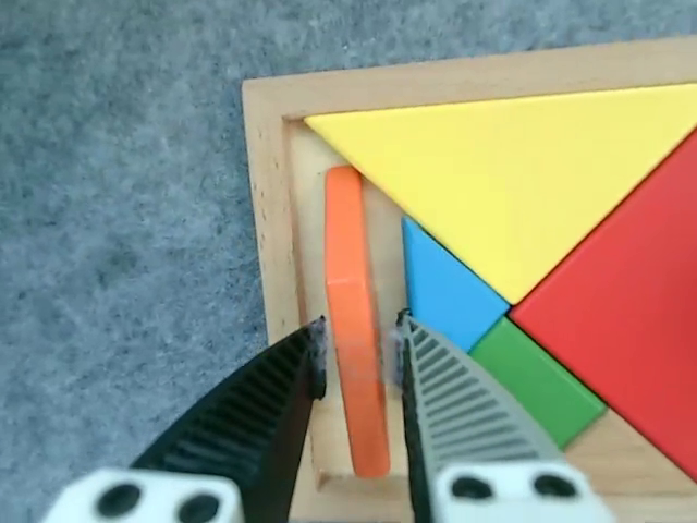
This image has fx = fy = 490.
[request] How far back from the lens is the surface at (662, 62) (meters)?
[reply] 0.109 meters.
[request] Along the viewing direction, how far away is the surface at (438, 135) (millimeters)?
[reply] 117 millimeters.
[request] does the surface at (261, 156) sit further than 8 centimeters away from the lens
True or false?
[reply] True.
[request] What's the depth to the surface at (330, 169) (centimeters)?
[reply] 12.6 centimeters.
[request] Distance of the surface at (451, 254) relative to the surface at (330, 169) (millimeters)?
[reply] 37 millimeters.
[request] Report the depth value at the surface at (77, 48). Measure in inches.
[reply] 5.1 inches.
